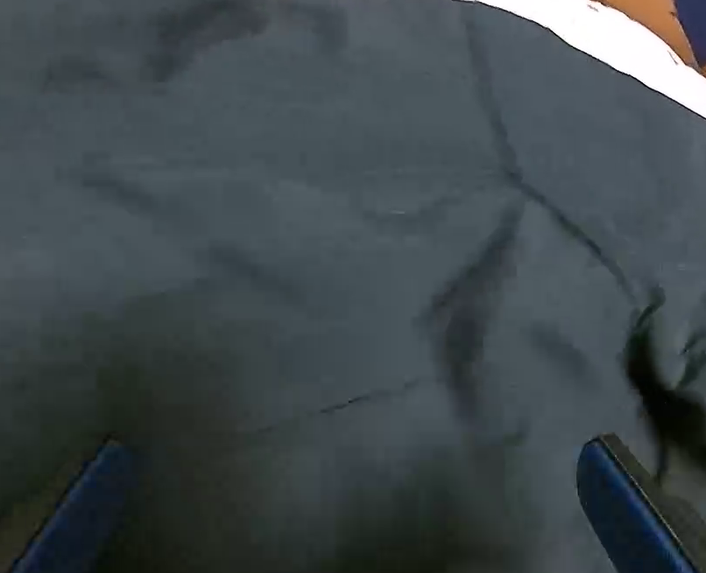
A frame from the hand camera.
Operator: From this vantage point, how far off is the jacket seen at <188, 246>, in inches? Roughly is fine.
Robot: 7 inches
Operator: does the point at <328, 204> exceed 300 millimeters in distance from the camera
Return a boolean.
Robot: false
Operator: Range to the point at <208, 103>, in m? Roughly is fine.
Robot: 0.21 meters
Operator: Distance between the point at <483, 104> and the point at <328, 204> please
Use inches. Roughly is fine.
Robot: 3 inches
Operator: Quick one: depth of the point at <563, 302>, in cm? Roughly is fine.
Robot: 18 centimeters
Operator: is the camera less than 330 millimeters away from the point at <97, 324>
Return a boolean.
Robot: true
